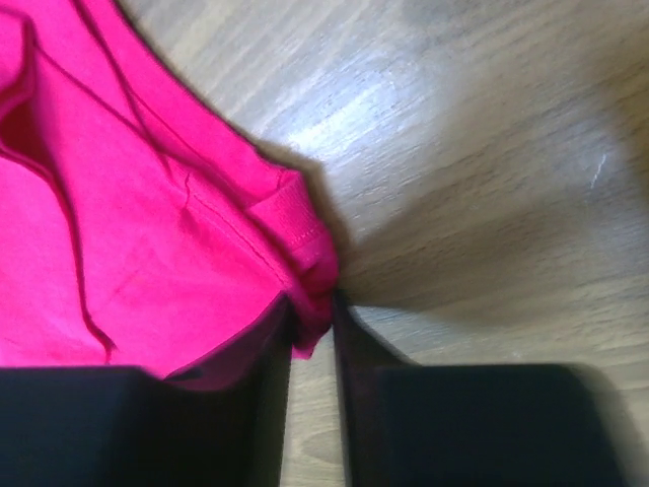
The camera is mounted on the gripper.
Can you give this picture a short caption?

Gripper pinching bright pink fabric

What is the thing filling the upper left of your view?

It is a piece of folded fabric with stitched seams, possibly a garment.

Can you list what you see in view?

pink cloth, wood-grain surface, dark gripper fingers

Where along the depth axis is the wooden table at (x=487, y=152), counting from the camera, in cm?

10.6

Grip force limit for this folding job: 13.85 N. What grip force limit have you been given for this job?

The grip force limit is 13.85 N.

